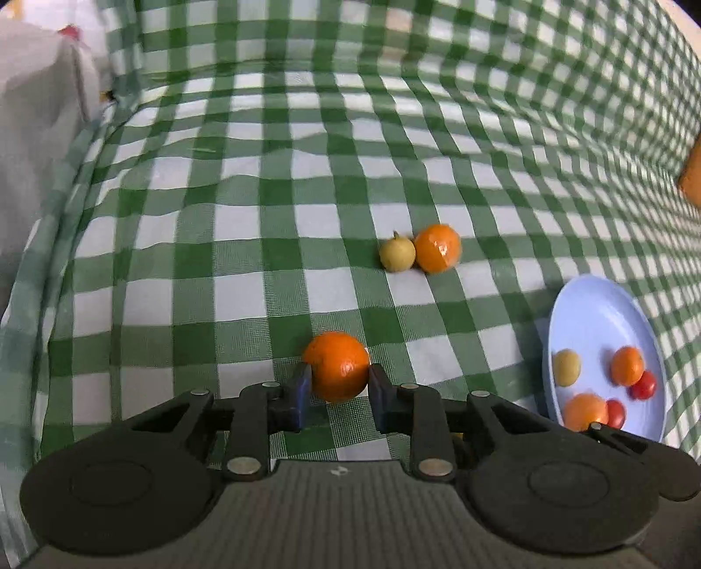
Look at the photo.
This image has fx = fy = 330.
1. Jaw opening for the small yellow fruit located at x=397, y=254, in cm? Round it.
3
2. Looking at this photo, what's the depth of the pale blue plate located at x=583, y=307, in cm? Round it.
25
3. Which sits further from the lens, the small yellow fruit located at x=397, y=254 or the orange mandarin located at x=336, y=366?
small yellow fruit
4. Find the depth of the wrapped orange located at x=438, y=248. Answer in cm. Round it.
23
